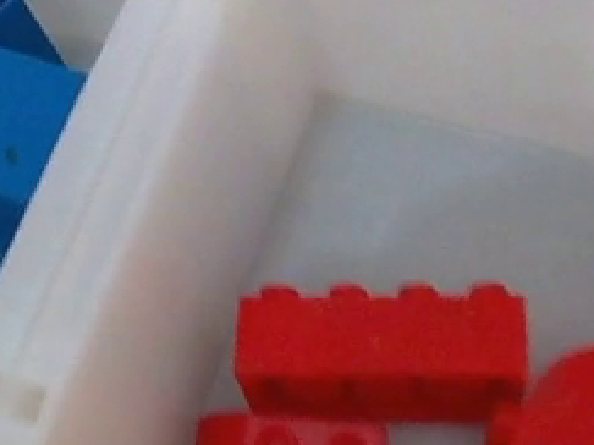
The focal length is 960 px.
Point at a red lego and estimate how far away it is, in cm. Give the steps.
Position in the image: (419, 355)
Edges: (235, 353), (526, 353)
Size in the image = 526 - 235 = 291 px
True size: about 6.3 cm
Distance = focal length * true size / size in the image = 960 * 6.3 / 291 = 20.8 cm
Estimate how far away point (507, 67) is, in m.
0.226
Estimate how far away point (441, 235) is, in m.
0.248
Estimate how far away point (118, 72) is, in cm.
18.6
